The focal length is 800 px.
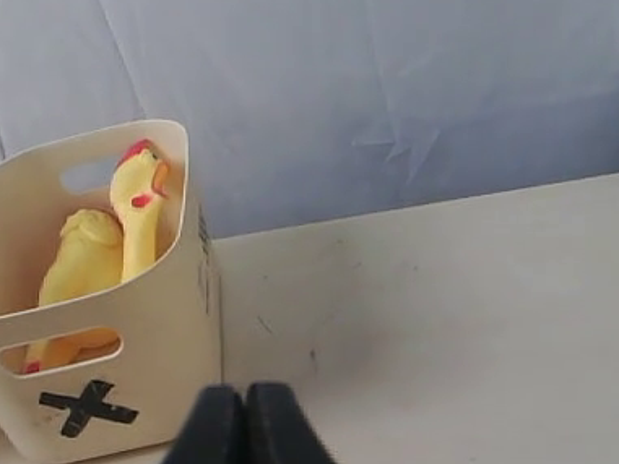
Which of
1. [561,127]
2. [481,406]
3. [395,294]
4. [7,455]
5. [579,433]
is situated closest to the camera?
[579,433]

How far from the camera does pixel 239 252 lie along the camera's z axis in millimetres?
742

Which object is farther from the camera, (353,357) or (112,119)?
(112,119)

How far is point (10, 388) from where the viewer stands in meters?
0.496

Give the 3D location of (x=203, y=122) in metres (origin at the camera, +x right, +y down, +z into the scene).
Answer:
(-0.113, -0.118, 0.850)

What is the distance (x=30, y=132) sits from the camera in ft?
2.875

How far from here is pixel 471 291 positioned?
62.7 centimetres

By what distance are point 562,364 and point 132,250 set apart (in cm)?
32.3

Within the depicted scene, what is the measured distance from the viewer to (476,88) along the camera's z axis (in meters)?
0.807

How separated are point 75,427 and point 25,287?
0.173 meters

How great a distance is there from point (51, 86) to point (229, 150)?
0.202m

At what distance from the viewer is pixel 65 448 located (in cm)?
53.4

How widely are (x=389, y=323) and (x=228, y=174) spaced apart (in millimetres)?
341

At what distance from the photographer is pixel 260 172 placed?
0.885 m

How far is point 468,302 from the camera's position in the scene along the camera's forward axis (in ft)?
2.022

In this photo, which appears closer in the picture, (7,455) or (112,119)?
(7,455)

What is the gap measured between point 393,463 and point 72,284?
275mm

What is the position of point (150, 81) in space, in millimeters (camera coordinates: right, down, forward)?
(-166, -157, 825)

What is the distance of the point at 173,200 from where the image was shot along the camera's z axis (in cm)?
64.1

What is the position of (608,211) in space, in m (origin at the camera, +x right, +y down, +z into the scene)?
(0.242, -0.017, 0.679)

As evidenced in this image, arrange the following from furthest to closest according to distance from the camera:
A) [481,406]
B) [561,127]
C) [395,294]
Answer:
1. [561,127]
2. [395,294]
3. [481,406]

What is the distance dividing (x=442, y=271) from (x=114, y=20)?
409mm

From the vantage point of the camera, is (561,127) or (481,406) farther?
(561,127)
